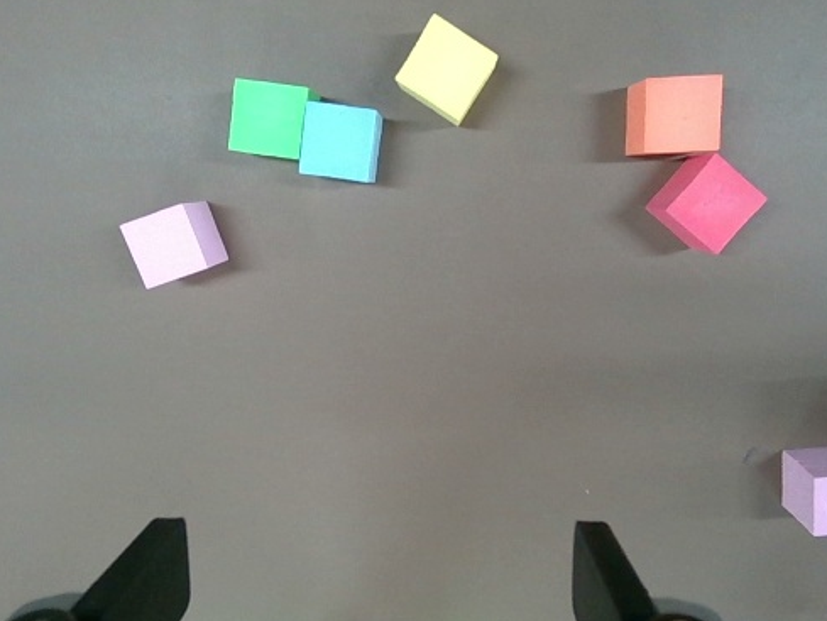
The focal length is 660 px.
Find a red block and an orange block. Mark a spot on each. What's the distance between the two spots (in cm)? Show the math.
Red block: pixel (707, 202), depth ~ 54.4 cm
Orange block: pixel (673, 110), depth ~ 53.1 cm
Difference in the image plane ~ 7.9 cm
Depth difference = 54.4 - 53.1 = 1.3 cm
Distance = sqrt(difference in the image plane**2 + depth difference**2) = sqrt(7.9**2 + 1.3**2) = 8.0 cm
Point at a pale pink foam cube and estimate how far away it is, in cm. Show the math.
Pixel: (173, 244)
Edges: (132, 258), (215, 227)
Size in the image = sqrt((215 - 132)**2 + (258 - 227)**2) = 89 px
Physical size ~ 7.8 cm
Distance = focal length * physical size / size in the image = 660 * 7.8 / 89 = 57.8 cm
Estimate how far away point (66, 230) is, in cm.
63.1
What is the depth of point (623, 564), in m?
0.127
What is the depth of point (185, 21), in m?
0.589
